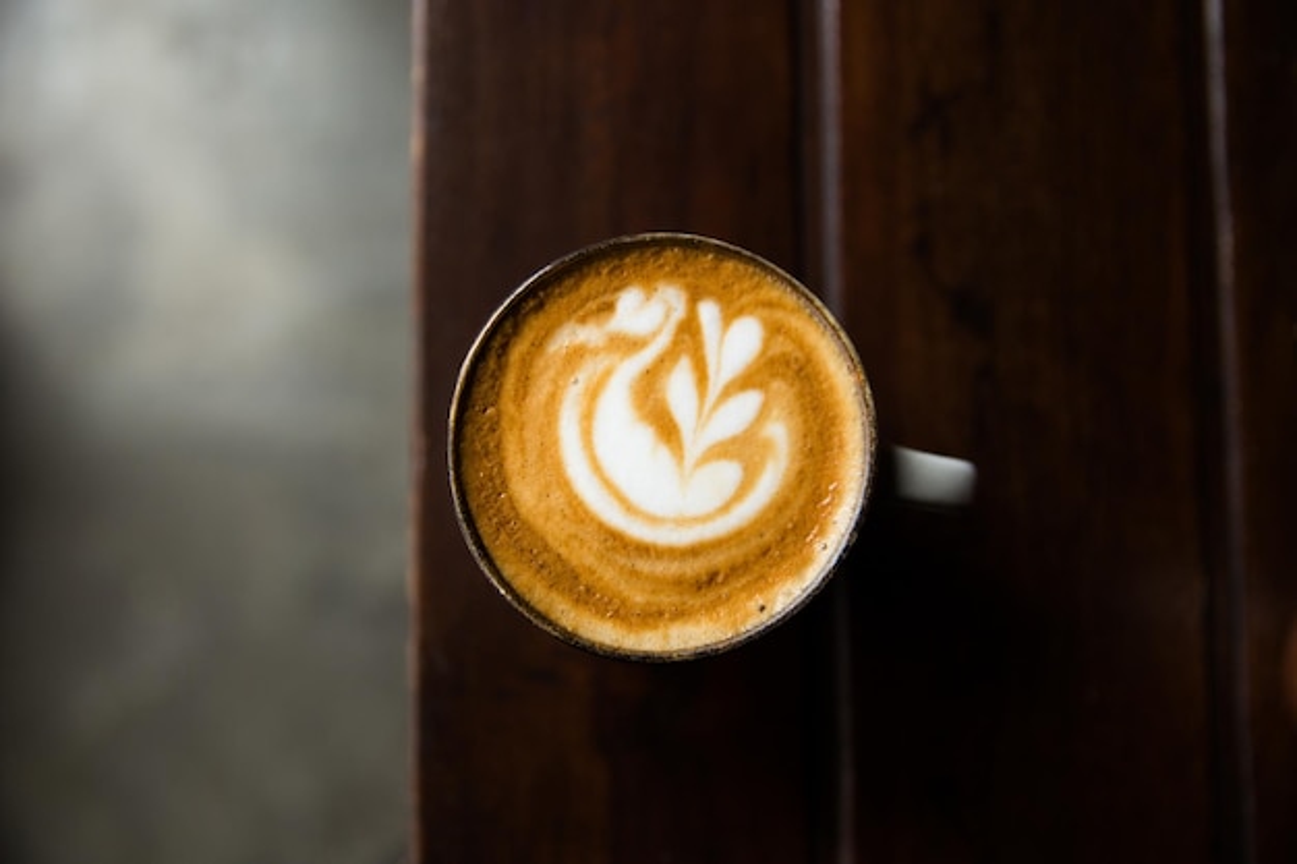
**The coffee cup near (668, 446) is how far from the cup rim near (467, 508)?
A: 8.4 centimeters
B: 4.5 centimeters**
B

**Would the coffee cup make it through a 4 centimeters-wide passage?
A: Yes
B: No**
B

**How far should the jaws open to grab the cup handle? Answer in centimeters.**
1.3 centimeters.

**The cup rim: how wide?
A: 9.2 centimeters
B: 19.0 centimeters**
A

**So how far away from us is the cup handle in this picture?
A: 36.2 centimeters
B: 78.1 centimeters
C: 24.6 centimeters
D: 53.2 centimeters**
A

